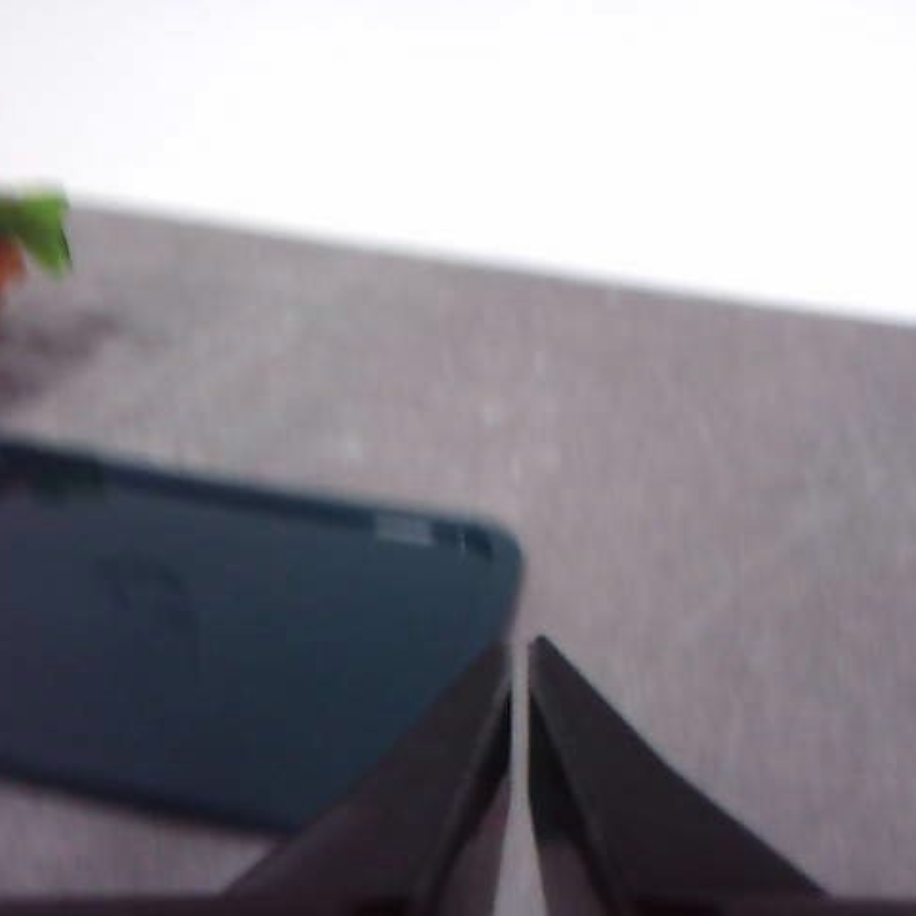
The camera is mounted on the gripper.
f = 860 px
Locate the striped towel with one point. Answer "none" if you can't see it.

none

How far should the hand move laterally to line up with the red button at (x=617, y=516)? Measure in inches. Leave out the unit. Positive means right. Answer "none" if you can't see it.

none

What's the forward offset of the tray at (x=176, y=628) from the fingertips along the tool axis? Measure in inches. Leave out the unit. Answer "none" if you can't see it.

6.4

